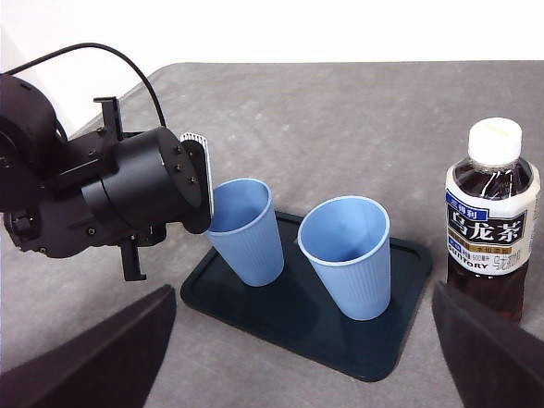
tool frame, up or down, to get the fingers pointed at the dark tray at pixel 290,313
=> The gripper should go down.
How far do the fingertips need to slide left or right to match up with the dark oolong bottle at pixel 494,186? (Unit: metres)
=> 0.123 metres right.
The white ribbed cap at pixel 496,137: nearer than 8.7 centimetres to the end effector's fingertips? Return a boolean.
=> false
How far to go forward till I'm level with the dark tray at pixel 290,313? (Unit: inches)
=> Roughly 10.4 inches.
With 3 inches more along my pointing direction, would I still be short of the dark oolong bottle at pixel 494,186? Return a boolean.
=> true
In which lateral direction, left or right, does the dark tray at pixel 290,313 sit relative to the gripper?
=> I'm going with left.
